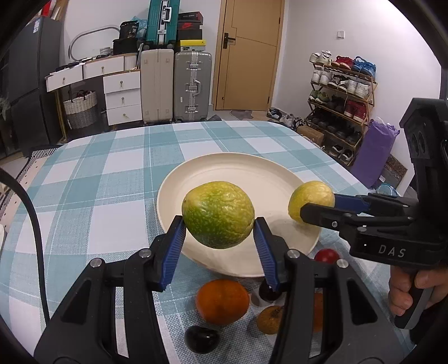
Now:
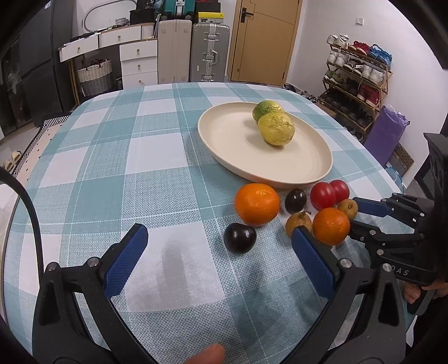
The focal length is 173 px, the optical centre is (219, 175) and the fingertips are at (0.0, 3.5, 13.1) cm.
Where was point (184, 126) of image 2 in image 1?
[149, 191]
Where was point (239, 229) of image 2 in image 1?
[200, 333]
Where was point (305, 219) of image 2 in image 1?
[277, 318]
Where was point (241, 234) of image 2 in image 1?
[202, 338]
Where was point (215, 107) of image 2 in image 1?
[181, 165]
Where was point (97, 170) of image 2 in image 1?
[62, 245]
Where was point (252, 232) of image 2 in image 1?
[215, 335]
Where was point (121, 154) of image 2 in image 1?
[83, 229]
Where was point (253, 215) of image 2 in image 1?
[216, 316]
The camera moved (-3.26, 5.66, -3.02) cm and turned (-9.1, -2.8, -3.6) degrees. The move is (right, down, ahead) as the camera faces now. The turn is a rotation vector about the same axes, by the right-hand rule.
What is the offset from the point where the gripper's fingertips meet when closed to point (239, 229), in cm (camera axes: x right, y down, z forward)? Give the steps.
Same point in image 1: (200, 333)
Lens distortion: too large to triangulate
Estimated depth ≈ 12.7 cm
Right of the camera = (x - centre x) · depth / focal length = (239 - 219) · 12.7 / 173 = 1.5 cm
Down from the camera = (y - centre y) · depth / focal length = (229 - 175) · 12.7 / 173 = 4.0 cm
From the fingertips = (right, down, depth) - fingertips = (1.5, 4.0, 12.7) - (0.0, 3.5, 13.1) = (1.5, 0.5, -0.4) cm
Between the fingers? yes
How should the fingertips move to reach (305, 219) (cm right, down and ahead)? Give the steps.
Same point in image 1: (277, 318)
Lens distortion: too large to triangulate
Estimated depth ≈ 13.5 cm
Right of the camera ≈ 7.6 cm
Down from the camera ≈ 3.9 cm
From the fingertips = (right, down, depth) - fingertips = (7.6, 3.9, 13.5) - (0.0, 3.5, 13.1) = (7.6, 0.4, 0.4) cm
Between the fingers? no
